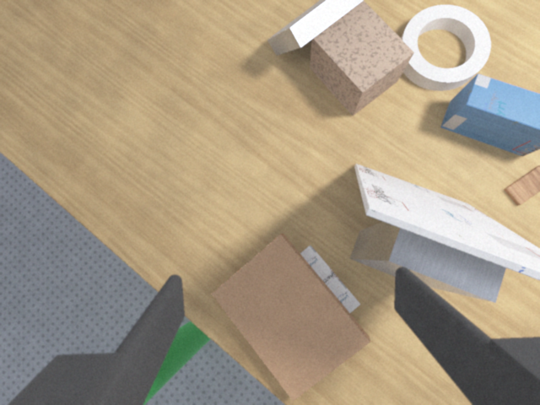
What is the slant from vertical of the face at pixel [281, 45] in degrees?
0 deg
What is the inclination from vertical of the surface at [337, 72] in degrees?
1 deg
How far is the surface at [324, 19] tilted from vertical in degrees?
56 deg
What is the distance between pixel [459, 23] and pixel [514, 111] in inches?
6.4 inches
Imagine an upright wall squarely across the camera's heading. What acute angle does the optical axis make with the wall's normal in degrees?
80 deg
